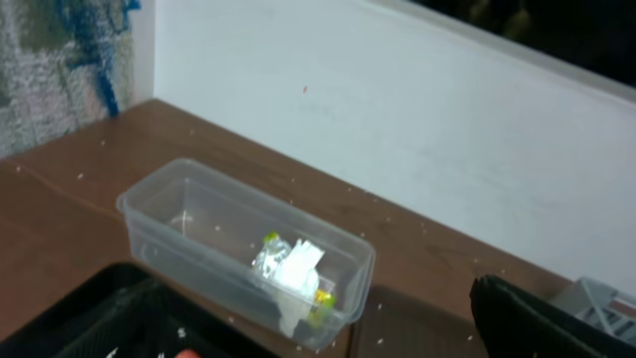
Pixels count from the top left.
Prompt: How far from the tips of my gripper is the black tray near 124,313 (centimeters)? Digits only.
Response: 5.0

